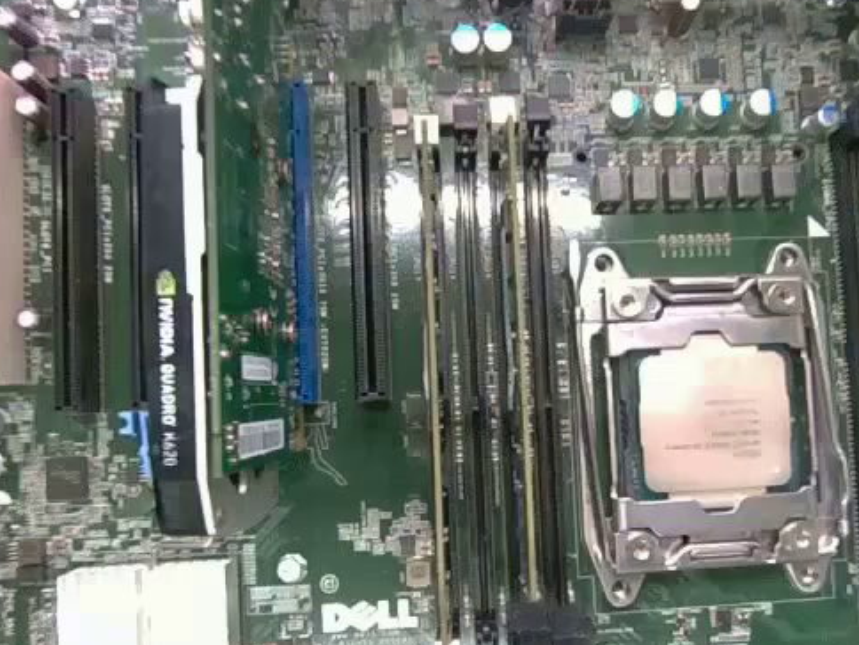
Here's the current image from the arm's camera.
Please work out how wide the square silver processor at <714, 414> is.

Approx. 4 cm.

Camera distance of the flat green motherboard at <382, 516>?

Approx. 20 cm.

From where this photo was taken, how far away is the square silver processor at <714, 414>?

Approx. 20 cm.

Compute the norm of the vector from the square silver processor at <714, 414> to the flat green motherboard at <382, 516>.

Approx. 10 cm.

